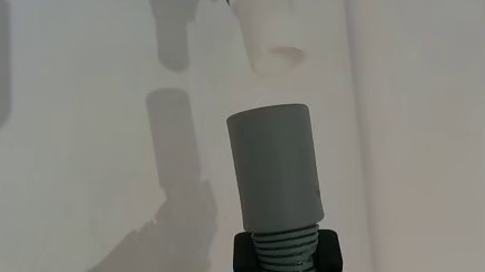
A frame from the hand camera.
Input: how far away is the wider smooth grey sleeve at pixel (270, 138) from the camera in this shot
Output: It's 15.9 centimetres away.
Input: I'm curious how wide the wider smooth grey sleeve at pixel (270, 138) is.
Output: Roughly 2.9 centimetres.
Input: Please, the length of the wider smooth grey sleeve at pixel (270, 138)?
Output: It's 4.4 centimetres long.
